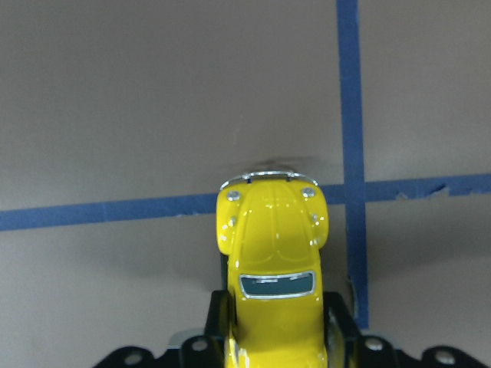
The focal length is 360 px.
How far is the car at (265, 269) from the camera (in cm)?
14.2
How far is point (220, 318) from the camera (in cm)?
12.4
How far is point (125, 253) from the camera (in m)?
0.181
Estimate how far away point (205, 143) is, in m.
0.172
